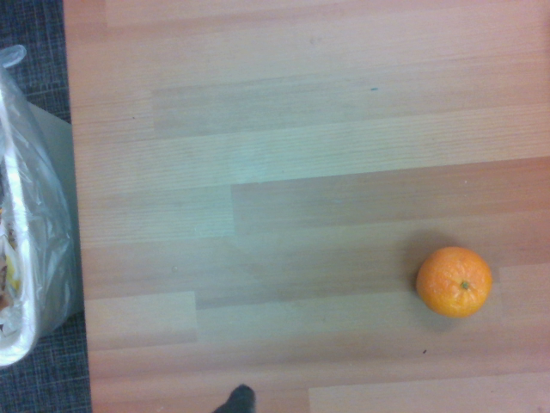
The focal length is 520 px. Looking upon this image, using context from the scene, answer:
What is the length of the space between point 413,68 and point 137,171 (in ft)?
0.795

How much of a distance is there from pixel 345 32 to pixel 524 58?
14.6cm

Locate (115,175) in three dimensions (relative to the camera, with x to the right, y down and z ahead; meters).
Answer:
(-0.131, -0.027, 0.430)

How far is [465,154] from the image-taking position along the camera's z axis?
1.391 ft

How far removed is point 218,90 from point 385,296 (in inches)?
8.51

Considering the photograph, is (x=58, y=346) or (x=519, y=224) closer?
(x=519, y=224)

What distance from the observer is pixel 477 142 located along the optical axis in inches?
16.70

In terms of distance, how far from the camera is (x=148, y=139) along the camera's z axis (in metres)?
0.431

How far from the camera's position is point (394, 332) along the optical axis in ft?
1.372

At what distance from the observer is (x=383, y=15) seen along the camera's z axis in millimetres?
432

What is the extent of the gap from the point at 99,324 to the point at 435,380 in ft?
0.893

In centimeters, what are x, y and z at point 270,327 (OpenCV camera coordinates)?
(-0.4, 9.7, 42.1)

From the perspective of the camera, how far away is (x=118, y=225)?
42.8 cm

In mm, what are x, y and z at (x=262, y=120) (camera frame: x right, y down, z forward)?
(-10, -72, 430)

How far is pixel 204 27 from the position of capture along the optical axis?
0.435m

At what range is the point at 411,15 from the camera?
1.417ft

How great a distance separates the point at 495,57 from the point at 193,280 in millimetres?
306

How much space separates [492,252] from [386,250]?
8.4cm

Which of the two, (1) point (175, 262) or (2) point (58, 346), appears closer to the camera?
(1) point (175, 262)

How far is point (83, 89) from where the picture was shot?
434 mm

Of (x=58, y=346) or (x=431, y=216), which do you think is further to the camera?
(x=58, y=346)
